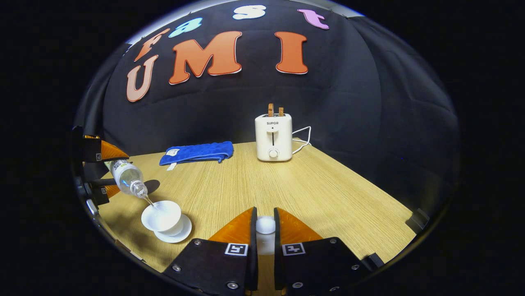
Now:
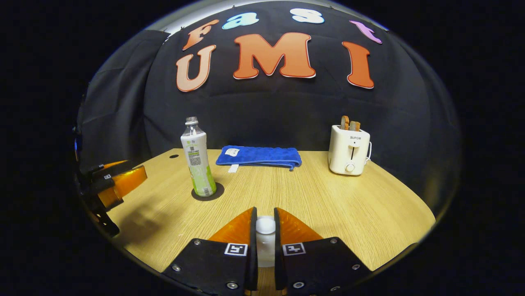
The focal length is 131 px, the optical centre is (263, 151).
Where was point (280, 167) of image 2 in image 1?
[211, 160]
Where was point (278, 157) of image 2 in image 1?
[209, 151]
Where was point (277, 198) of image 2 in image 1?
[197, 188]
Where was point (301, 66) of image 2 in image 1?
[227, 63]
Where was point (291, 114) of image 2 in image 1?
[221, 110]
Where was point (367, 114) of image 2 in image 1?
[302, 100]
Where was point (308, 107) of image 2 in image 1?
[236, 100]
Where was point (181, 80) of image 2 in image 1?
[130, 91]
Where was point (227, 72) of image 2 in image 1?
[165, 79]
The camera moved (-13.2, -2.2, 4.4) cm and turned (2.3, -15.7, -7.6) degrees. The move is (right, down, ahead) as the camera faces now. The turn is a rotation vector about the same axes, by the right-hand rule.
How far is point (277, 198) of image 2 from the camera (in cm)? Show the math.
In image 1: (197, 188)
Lens distortion: too large to triangulate
Depth by eye: about 29.2 cm
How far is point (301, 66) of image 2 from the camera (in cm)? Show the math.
In image 1: (227, 63)
Lens distortion: too large to triangulate
Depth by eye: about 44.2 cm
